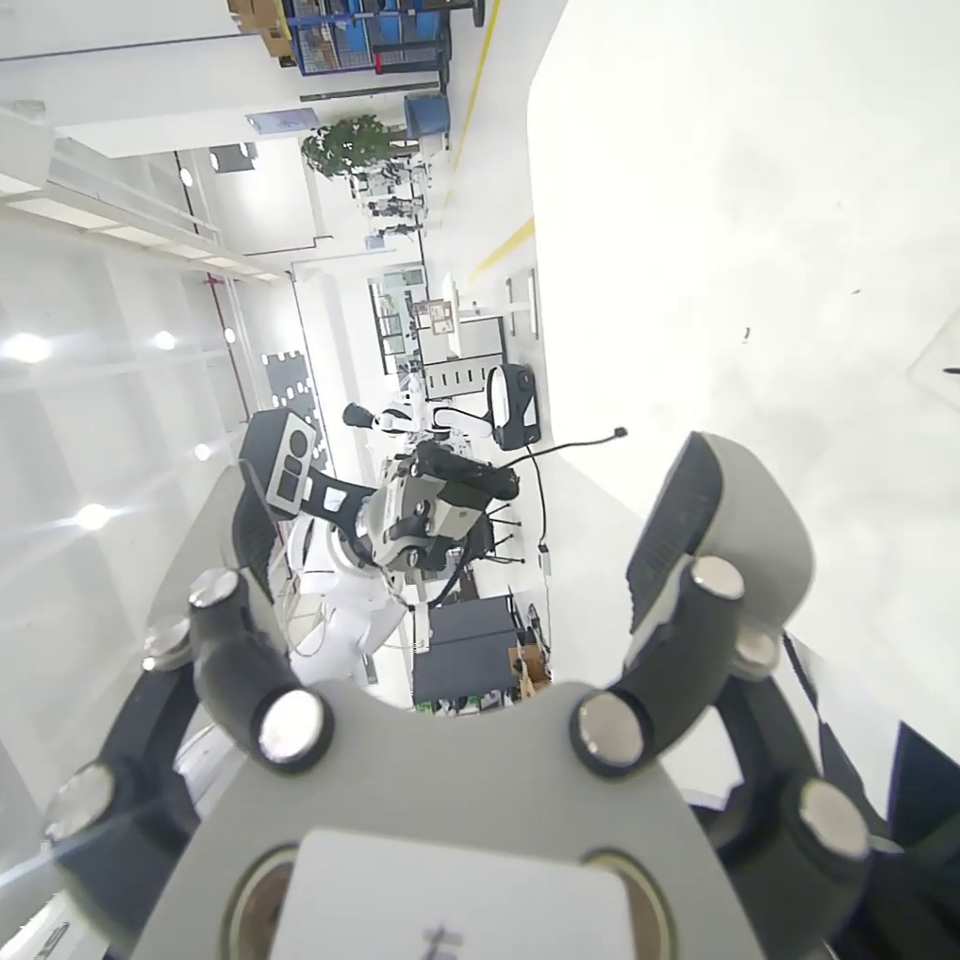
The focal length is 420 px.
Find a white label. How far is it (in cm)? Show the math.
Pixel: (360, 896)
Edge pixels: (288, 894), (625, 894)
Apparent size = 625 - 288 = 337 px
Real size: about 3.6 cm
Depth = focal length * real size / apparent size = 420 * 3.6 / 337 = 4.5 cm
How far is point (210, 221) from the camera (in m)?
6.573
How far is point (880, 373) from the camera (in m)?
0.214
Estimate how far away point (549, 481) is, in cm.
327.7
